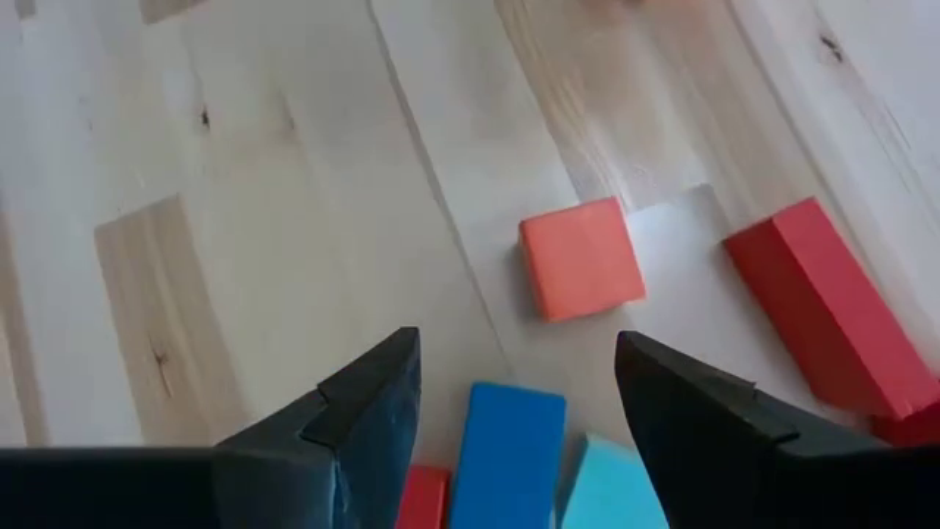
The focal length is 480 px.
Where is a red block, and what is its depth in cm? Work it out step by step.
Pixel: (867, 373)
Edges: (765, 221), (896, 418)
Apparent span = √((896 - 765)² + (418 - 221)²) = 237 px
Actual span ≈ 5.9 cm
Distance from the camera = focal length · actual span / apparent span = 480 · 5.9 / 237 = 11.9 cm
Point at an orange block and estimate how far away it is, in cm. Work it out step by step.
Pixel: (585, 276)
Edges: (567, 209), (595, 311)
Apparent span = √((595 - 567)² + (311 - 209)²) = 106 px
Actual span ≈ 3.0 cm
Distance from the camera = focal length · actual span / apparent span = 480 · 3.0 / 106 = 13.6 cm
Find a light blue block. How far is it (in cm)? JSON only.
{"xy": [611, 500], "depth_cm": 13.7}
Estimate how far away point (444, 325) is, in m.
0.165
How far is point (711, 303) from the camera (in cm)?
15.6
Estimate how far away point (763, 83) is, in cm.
16.4
